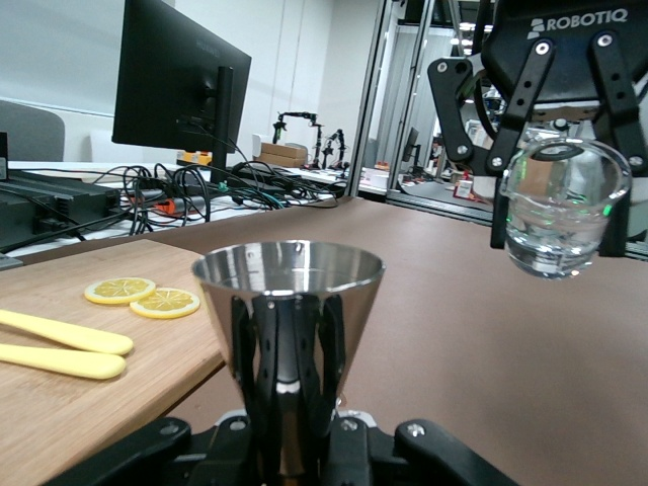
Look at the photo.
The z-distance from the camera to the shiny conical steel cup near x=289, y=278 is 11.4 cm.
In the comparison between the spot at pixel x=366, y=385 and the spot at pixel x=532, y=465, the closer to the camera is the spot at pixel x=532, y=465.
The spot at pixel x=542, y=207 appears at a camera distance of 19.2 cm.
